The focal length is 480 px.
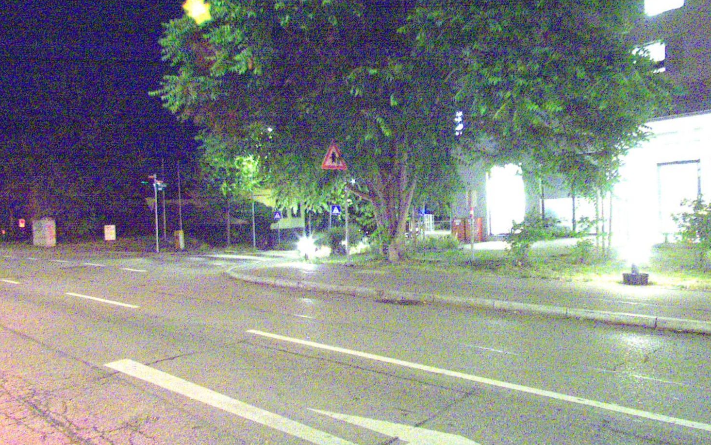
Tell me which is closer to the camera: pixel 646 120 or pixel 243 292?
pixel 243 292

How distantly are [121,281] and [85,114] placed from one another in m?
23.2

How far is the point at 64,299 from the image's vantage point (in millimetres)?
9277

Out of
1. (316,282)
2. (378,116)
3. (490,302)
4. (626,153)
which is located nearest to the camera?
(490,302)

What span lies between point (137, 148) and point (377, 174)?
26.6 meters

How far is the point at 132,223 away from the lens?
44.5 metres

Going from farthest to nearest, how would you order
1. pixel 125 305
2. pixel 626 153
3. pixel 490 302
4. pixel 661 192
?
pixel 661 192, pixel 626 153, pixel 125 305, pixel 490 302

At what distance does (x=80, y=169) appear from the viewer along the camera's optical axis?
106 feet

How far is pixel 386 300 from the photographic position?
8.72 meters

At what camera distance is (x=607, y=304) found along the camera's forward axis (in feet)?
23.0

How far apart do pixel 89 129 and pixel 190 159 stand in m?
5.90

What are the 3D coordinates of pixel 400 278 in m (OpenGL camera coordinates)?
(0.95, -1.15, -10.23)

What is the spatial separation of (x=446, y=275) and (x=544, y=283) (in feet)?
7.02

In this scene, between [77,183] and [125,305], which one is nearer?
[125,305]

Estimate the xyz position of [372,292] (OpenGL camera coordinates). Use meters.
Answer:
(0.33, -1.28, -9.15)

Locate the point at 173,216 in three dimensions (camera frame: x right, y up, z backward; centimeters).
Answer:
(-1618, 53, -4299)

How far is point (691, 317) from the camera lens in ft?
20.4

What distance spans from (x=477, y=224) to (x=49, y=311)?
19.7 metres

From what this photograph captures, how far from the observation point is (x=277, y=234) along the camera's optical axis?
43.8 metres

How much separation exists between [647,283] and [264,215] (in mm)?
33538

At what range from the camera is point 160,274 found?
46.4ft

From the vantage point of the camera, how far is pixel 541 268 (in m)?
10.8
